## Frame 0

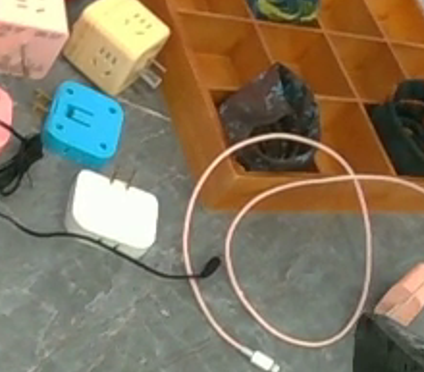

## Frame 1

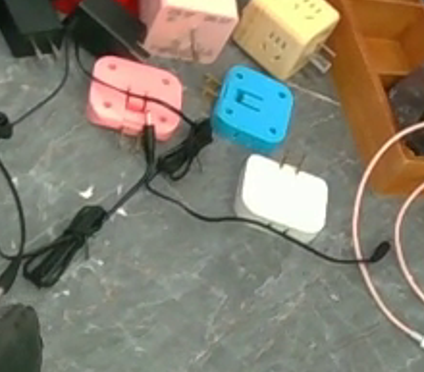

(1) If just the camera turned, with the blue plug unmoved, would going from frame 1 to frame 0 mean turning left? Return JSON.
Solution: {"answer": "no"}
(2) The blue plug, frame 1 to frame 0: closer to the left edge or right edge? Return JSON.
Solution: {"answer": "left edge"}
